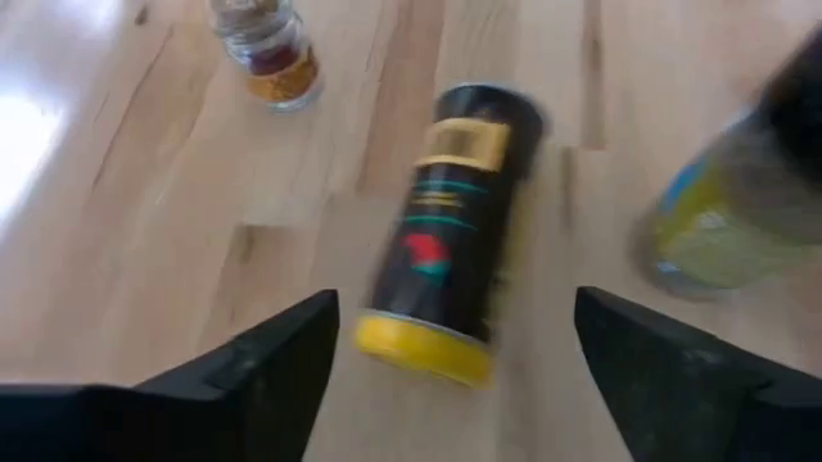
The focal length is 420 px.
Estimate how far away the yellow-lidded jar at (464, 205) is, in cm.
15.7
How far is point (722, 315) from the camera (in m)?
0.17
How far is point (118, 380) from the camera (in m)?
0.18
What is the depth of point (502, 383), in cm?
16.9
